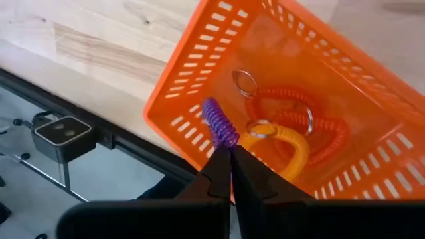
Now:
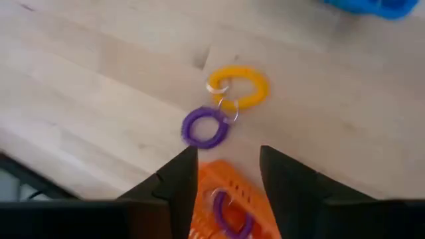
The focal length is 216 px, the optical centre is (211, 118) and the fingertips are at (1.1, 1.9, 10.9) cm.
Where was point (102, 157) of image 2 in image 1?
[105, 53]
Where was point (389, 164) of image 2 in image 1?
out of view
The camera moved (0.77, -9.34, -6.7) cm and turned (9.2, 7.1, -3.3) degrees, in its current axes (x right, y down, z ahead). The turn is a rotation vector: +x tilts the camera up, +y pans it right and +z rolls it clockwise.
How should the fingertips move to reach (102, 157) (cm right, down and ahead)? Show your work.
In image 1: (105, 53)
Lens distortion: small
Without the rotation = (105, 53) rotated by (-9.2, -7.1, 3.3) degrees = (78, 79)
Disparity in y = 79 - 157 = -78 px
Pixels from centre = 79 - 118 = -39 px
Depth = (focal length · move down - pixels from centre · move ahead) / disparity = (216 · (-9.34) - (-39) · (-6.7)) / (-78) = (-2017.44 - 261.3) / (-78) = -2278.74 / (-78) = 29.2 cm
Right of the camera = (x - centre x) · depth / focal length = (102 - 211) · 29.2 / 216 = -14.7 cm
Down from the camera = (y - centre y) · depth / focal length = (157 - 118) · 29.2 / 216 = 5.3 cm
Offset = (right, down, depth) - fingertips = (-14.7, 5.3, 29.2) - (1.1, 1.9, 10.9) = (-15.8, 3.4, 18.3) cm
Between the fingers? no
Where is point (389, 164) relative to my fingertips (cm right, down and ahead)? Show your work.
In image 1: out of view, so can't triangulate
Depth ≈ 18.6 cm
Right of the camera ≈ 15.5 cm
Down from the camera ≈ 4.0 cm
Offset = (right, down, depth) - fingertips = (15.5, 4.0, 18.6) - (1.1, 1.9, 10.9) = (14.4, 2.1, 7.7) cm
Between the fingers? no
